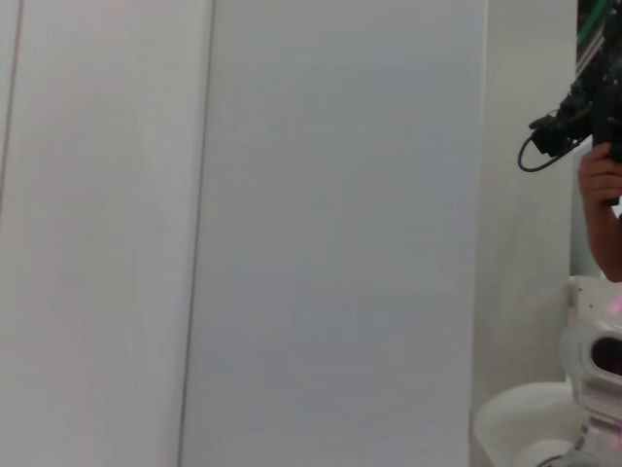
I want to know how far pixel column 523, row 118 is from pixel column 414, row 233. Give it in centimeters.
I'd say 94.9 centimeters.

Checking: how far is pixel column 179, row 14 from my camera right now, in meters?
That's 0.705 meters.

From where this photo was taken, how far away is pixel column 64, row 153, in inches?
The depth is 20.6 inches.

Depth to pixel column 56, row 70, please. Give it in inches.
Pixel column 56, row 70 sits about 19.8 inches away.

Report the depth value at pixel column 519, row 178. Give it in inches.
I'd say 60.7 inches.

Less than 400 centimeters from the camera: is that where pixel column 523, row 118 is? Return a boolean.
true

